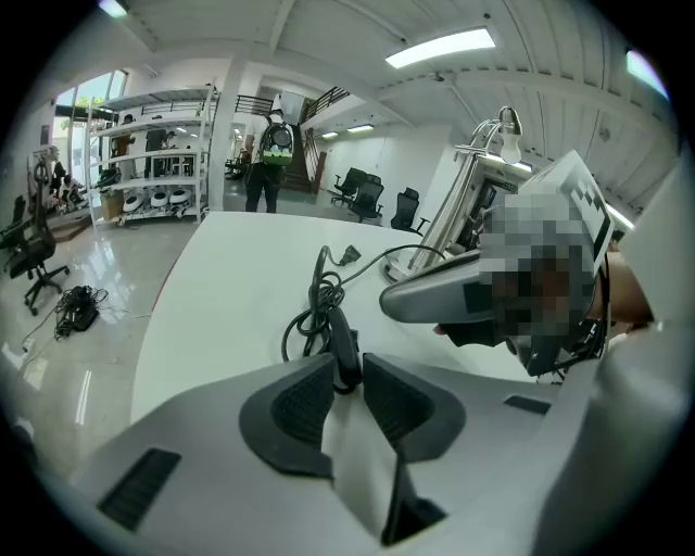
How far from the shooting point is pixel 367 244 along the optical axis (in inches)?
15.61

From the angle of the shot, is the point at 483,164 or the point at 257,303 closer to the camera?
the point at 257,303

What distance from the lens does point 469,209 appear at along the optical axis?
4057 millimetres

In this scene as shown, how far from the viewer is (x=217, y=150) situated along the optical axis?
5.350ft

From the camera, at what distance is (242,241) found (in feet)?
0.80

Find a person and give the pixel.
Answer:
[266,163]

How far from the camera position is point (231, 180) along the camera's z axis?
3.77 metres

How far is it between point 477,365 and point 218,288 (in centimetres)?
31.1

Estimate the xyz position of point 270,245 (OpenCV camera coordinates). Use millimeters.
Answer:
(-131, -52, 256)

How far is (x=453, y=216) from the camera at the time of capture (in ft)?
0.74

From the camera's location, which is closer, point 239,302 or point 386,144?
point 239,302

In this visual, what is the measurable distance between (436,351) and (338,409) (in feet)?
0.41

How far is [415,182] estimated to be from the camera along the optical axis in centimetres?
310.1

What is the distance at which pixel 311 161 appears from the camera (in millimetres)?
4437

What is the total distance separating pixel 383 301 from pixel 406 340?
0.08 metres

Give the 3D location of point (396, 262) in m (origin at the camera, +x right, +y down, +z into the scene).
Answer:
(0.082, -0.026, 0.274)

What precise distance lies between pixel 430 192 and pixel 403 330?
373.7 cm
